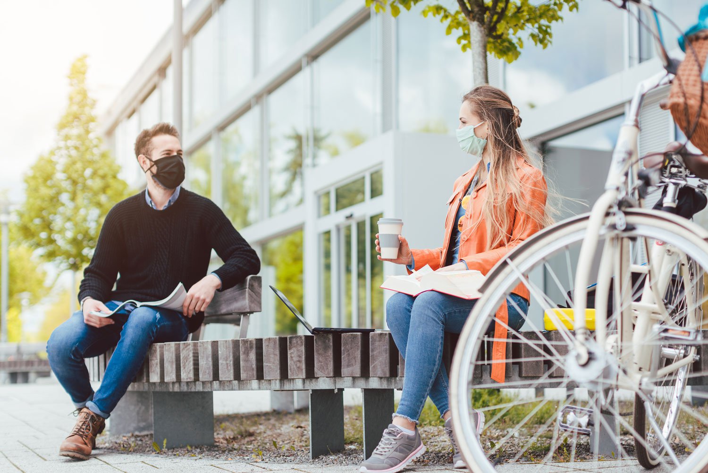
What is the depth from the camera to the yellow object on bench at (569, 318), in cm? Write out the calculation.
Opposite edges: (543, 319), (595, 319)
Real size across the view ≈ 15.2 cm
Apparent size = 595 − 543 = 52 px
Focal length ≈ 770 px
Distance = focal length × real size ÷ apparent size = 770 × 15.2 ÷ 52 = 225.1 cm
